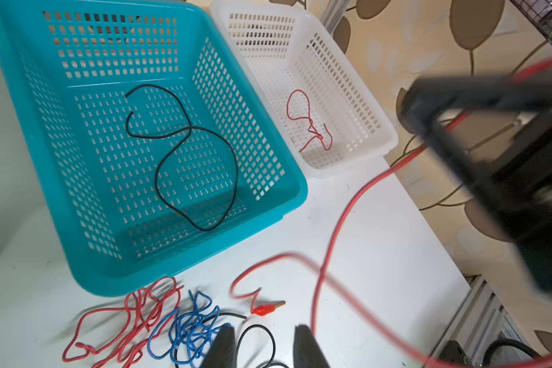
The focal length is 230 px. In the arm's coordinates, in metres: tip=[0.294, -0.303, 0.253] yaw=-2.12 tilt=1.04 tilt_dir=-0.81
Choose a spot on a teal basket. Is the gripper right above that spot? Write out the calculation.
Teal basket: at (78, 51)
Where the gripper would land: (188, 345)
Gap right in the image ≈ -0.207 m
Gap up in the image ≈ 0.336 m
Image right, in the arm's axes = (cos(yaw), sin(yaw)) = (cos(-2.12), sin(-2.12)) = (-0.522, -0.853)
Image up, in the arm's axes = (-sin(yaw), cos(yaw)) = (0.853, -0.522)
Move = gap right · image right + gap up · image up = -0.207 · (-0.522, -0.853) + 0.336 · (0.853, -0.522) = (0.395, 0.001) m
New position = tip + move = (0.294, -0.303) + (0.395, 0.001) = (0.689, -0.302) m
Distance to move = √(0.395² + 0.001²) = 0.395 m
Lined up (within 0.02 m)? 0.395 ≥ 0.02, so no
